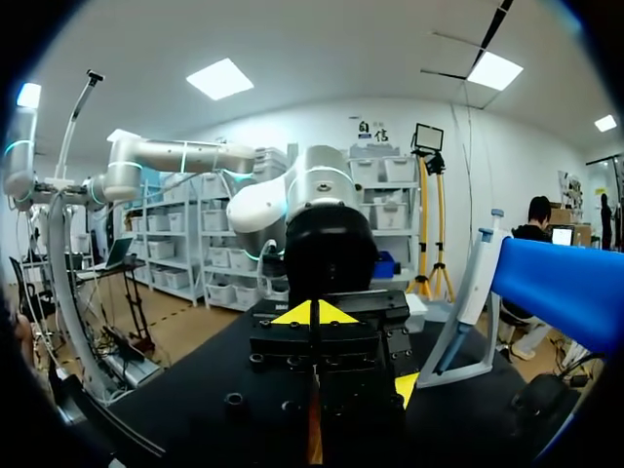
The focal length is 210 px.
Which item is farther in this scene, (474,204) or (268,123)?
(268,123)

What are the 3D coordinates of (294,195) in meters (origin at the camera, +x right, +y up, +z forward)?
(-0.027, 0.041, 0.257)

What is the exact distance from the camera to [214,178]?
211.2 cm

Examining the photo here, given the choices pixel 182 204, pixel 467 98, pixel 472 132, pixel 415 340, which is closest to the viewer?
pixel 415 340

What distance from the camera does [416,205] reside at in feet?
6.522

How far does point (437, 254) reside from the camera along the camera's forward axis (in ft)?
6.736

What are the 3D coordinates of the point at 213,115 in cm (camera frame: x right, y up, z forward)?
(-151.0, 164.2, 241.9)

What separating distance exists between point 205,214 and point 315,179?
226.6cm

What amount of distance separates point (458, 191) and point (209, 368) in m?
2.666

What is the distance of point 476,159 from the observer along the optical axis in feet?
6.331

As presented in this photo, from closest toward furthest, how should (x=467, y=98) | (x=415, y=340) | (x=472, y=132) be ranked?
(x=415, y=340) < (x=467, y=98) < (x=472, y=132)

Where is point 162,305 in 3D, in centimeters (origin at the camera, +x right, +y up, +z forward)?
(-205.9, -104.5, 204.1)

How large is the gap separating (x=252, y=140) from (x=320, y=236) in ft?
9.298

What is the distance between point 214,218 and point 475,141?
11.052ft

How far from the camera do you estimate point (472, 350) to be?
0.959 ft

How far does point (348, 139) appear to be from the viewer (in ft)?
7.478

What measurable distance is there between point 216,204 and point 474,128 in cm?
366.9

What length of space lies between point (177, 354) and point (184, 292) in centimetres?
137.4

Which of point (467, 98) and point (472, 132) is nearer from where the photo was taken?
point (467, 98)

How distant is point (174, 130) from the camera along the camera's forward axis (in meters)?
2.552

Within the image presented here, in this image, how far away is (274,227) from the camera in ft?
1.000

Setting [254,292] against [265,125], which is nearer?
[254,292]

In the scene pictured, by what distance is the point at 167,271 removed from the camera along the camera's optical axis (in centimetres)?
248.7
